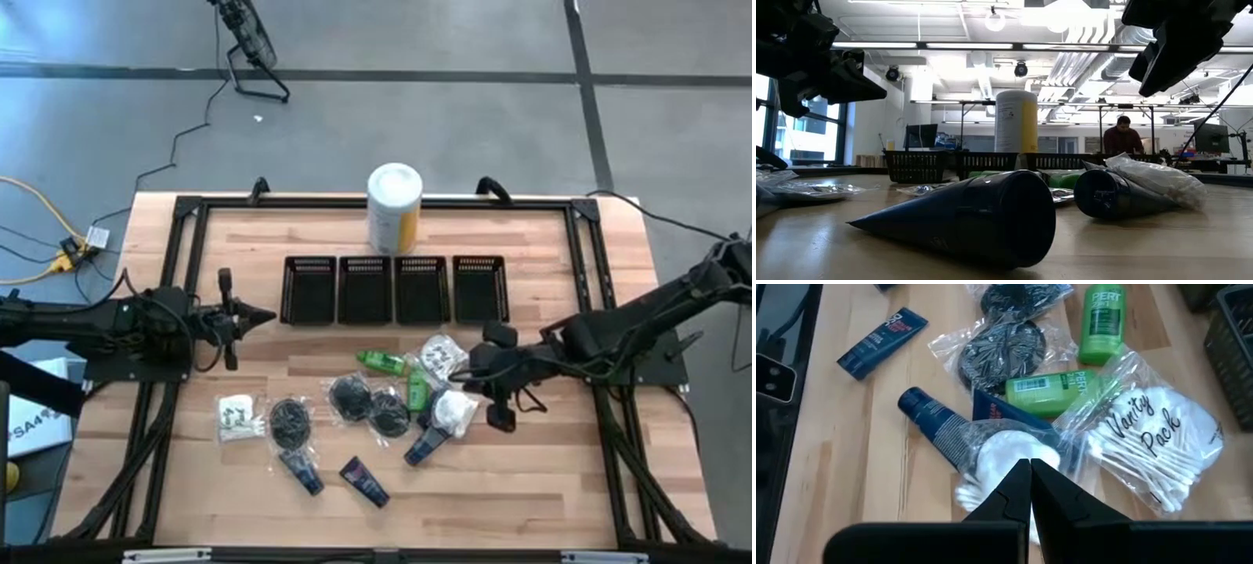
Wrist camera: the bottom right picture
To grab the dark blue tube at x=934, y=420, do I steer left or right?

left

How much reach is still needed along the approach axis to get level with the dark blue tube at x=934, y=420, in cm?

11.9

